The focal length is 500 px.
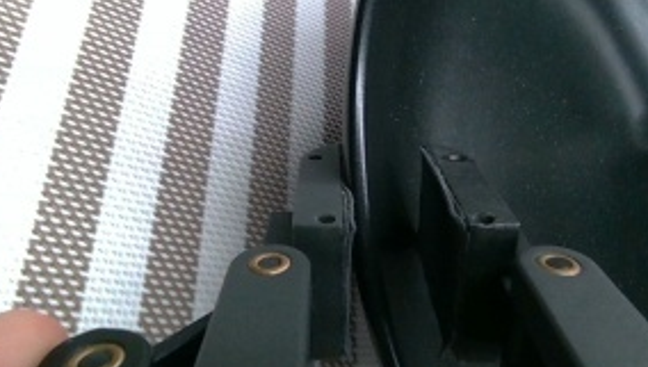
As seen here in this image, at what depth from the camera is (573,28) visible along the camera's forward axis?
0.19 metres

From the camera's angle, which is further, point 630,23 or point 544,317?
point 630,23

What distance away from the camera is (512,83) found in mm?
174

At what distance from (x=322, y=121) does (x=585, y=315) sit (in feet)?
0.33

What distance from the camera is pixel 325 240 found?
7.8cm

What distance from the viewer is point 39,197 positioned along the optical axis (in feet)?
0.33

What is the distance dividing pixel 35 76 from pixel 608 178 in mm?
194

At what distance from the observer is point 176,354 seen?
70 millimetres

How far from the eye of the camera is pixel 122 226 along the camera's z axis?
0.353ft

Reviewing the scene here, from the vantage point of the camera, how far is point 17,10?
10.8 cm

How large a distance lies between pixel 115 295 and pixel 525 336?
78mm

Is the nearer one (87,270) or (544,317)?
(544,317)

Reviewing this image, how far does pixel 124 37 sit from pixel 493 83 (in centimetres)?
11.8

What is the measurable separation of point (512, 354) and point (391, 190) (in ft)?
0.12

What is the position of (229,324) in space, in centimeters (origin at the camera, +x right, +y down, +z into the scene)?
(-1.1, 1.7, 6.2)

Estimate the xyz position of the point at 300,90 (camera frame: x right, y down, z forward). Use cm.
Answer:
(-0.7, -2.8, 14.7)

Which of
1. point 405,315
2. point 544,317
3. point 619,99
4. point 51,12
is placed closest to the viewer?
point 544,317

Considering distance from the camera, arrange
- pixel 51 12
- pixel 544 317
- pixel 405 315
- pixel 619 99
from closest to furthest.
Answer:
pixel 544 317 → pixel 405 315 → pixel 51 12 → pixel 619 99

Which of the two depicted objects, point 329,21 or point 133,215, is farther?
point 329,21

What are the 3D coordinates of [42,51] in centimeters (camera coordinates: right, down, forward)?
(-6.2, -2.9, 10.9)

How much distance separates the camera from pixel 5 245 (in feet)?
0.31

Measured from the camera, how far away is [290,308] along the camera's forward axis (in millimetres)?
64

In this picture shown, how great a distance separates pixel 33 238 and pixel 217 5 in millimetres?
79
